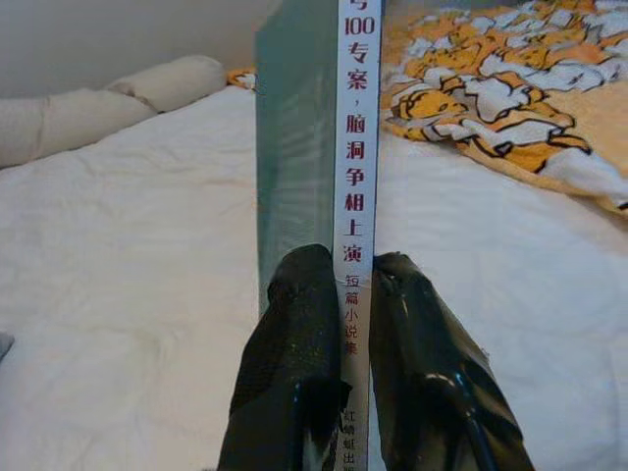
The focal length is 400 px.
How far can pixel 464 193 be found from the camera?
50.5 cm

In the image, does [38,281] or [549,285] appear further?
[38,281]

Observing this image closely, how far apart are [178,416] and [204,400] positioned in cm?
2.3

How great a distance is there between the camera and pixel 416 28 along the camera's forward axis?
4.299 ft

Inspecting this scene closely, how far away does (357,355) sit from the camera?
0.289 ft

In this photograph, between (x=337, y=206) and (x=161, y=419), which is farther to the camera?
(x=161, y=419)

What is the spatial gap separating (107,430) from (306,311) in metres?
0.34

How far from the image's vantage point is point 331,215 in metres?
0.09

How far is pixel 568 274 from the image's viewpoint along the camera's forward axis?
37.2 cm

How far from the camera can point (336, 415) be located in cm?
6.6

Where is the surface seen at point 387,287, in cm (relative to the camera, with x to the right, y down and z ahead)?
(1.3, 1.0, 7.7)

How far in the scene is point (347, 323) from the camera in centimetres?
8.7

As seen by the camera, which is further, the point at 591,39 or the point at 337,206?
the point at 591,39

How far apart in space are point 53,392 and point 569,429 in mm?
429

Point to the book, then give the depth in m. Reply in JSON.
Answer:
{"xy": [353, 148], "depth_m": 0.080}

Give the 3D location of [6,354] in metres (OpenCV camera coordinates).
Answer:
(-0.329, 0.124, 0.420)

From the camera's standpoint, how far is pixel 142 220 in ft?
2.01

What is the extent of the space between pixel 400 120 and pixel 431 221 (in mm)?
299
